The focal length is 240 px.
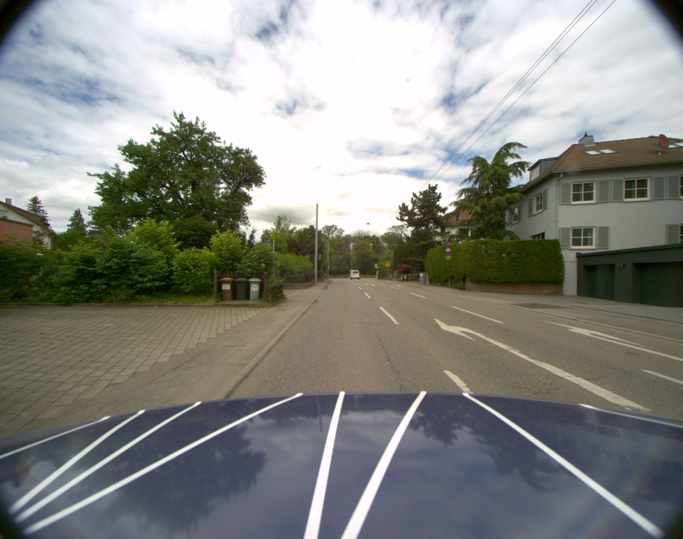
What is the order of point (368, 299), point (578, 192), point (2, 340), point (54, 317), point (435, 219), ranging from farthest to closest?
1. point (435, 219)
2. point (578, 192)
3. point (368, 299)
4. point (54, 317)
5. point (2, 340)

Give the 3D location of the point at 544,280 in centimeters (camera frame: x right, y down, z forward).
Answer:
(1306, 53, 1550)

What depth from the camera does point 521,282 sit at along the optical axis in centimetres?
1619

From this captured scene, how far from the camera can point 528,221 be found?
1945 centimetres

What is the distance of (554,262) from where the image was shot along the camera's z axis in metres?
15.4

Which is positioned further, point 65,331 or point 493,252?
point 493,252

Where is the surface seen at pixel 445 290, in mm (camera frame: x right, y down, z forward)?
(7951, 1410, 18622)

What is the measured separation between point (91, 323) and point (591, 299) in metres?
22.4

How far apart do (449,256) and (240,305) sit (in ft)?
56.0

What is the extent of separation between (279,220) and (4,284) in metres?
60.0

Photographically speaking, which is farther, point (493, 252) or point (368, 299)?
point (493, 252)

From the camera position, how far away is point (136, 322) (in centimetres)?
659

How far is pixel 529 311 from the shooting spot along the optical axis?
30.5 feet

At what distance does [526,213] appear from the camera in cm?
1983

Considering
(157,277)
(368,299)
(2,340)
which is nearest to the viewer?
(2,340)

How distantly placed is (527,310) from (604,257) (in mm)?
8819

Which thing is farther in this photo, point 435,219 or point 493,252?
point 435,219

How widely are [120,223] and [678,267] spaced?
27.3 meters

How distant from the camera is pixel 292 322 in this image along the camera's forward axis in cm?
767

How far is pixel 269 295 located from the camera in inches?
380

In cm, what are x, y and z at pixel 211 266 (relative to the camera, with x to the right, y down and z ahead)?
(-555, -23, 1019)

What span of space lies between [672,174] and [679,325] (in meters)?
14.8

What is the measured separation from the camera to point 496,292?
16.6 meters
